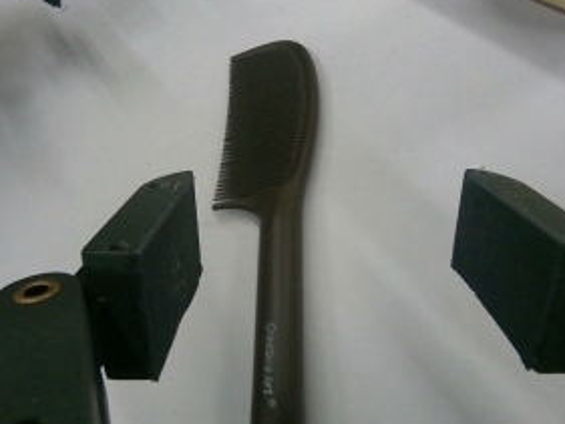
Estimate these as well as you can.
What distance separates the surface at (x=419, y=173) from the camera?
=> 18.8 cm
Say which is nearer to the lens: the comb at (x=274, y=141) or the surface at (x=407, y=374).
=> The surface at (x=407, y=374)
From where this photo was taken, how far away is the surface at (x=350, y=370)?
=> 16.2 cm
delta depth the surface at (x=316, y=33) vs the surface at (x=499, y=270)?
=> 16.0 cm
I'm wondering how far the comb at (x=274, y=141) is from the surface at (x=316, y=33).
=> 8.1 cm
